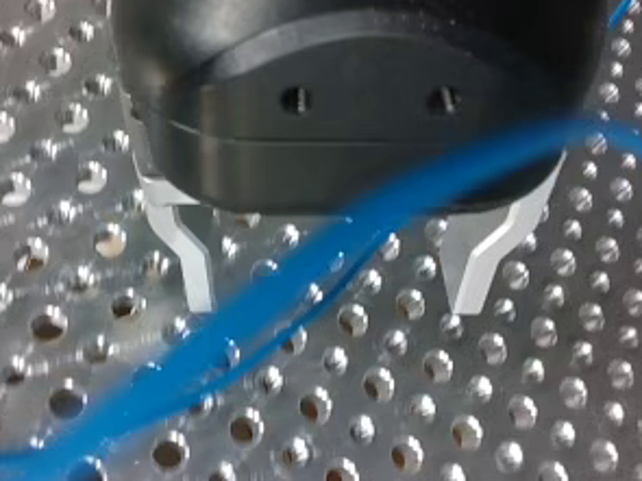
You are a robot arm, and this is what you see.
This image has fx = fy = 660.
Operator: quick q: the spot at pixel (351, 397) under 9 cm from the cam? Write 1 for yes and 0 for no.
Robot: 0
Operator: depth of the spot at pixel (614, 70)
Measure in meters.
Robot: roughly 0.277 m
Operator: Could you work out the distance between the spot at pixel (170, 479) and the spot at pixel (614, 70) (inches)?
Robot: roughly 9.2 in
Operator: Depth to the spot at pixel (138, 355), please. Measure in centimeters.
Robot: roughly 16.7 cm
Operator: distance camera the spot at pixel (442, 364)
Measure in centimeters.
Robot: roughly 19.4 cm
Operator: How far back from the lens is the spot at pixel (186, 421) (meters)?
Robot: roughly 0.164 m
